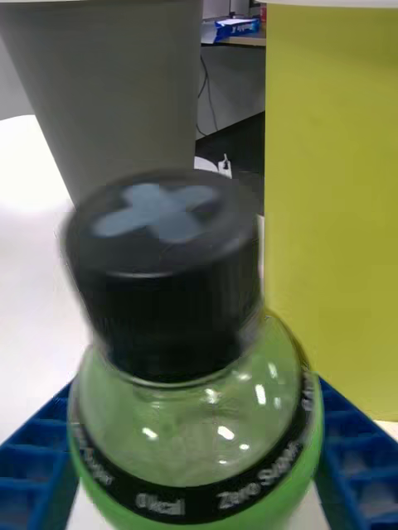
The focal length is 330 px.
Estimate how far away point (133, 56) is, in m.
0.264
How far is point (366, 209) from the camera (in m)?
0.126
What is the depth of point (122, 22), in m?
0.245
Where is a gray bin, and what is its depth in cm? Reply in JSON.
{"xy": [107, 91], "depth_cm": 27.8}
